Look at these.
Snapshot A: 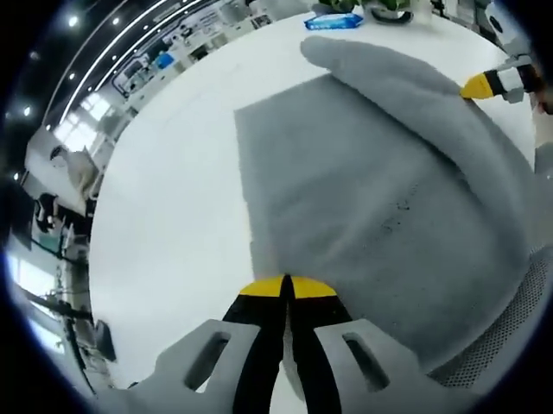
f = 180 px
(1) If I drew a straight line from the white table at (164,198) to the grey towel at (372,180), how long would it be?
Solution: around 25.9 centimetres
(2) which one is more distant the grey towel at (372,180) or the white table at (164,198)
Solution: the white table
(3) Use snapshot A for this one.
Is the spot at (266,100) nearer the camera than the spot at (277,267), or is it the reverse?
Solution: the spot at (277,267)
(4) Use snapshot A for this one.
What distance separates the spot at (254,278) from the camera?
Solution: around 13.7 centimetres
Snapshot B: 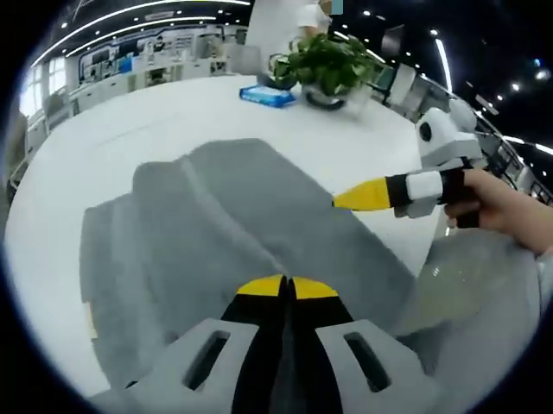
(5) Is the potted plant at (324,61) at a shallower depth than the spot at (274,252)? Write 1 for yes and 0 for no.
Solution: 0
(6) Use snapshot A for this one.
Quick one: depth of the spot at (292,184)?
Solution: around 16.0 centimetres
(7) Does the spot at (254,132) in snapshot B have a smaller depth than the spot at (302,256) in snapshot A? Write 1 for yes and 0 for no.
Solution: 0
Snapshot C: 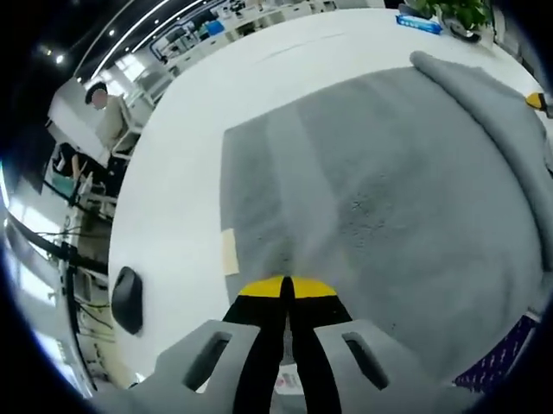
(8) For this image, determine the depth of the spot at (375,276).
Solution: around 10.8 centimetres
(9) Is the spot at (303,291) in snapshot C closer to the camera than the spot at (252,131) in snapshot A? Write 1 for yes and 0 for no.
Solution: 1
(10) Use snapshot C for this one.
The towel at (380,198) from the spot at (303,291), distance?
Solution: around 9.0 centimetres
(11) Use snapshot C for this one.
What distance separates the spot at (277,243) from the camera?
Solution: around 14.4 centimetres
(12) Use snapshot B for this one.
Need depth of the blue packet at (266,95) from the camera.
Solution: around 50.5 centimetres
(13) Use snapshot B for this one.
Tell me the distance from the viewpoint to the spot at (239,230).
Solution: around 19.9 centimetres
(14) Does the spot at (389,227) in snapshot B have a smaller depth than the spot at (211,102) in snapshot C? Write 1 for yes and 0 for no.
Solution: 1
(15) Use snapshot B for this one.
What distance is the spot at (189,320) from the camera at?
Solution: around 12.1 centimetres
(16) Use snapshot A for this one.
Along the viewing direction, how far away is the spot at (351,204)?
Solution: around 13.3 centimetres
